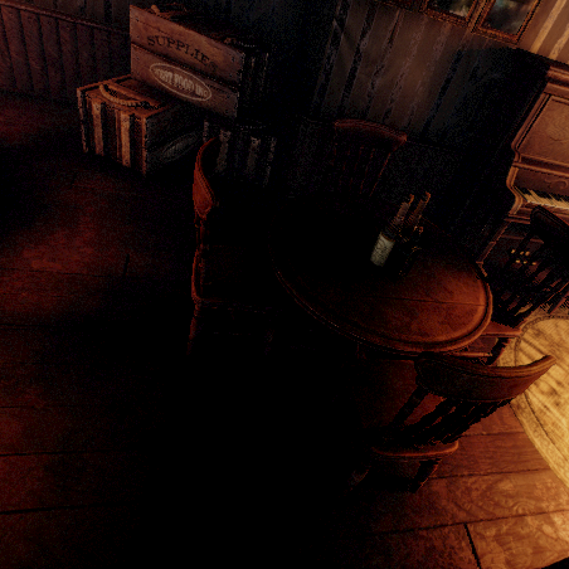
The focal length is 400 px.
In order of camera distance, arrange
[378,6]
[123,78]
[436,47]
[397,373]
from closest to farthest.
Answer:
[397,373], [378,6], [436,47], [123,78]

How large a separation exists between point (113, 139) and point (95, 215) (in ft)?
2.78

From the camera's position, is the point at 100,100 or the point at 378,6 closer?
the point at 378,6

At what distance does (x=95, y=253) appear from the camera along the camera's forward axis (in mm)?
3051

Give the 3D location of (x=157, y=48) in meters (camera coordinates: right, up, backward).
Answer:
(-1.07, 2.04, -3.55)

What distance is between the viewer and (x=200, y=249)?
2.03 metres

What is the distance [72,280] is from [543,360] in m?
2.77

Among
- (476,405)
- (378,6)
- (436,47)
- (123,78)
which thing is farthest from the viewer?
(123,78)

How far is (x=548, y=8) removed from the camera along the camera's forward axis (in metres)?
3.15

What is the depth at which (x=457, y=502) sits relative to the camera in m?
2.23

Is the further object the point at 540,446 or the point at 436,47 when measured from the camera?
the point at 436,47

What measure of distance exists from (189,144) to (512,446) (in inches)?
154

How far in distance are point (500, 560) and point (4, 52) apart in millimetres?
5841

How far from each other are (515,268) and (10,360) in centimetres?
446

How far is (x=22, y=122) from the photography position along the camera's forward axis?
13.5 feet

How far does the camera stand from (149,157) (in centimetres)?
369

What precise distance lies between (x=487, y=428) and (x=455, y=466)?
0.44 m

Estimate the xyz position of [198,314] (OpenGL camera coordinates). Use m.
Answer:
(-0.47, -0.16, -2.34)

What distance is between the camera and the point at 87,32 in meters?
4.16

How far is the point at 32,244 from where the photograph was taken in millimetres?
2987

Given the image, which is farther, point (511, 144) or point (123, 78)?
point (123, 78)

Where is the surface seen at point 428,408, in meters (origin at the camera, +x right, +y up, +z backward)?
(0.74, -0.63, -2.01)

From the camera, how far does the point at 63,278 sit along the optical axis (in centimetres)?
283
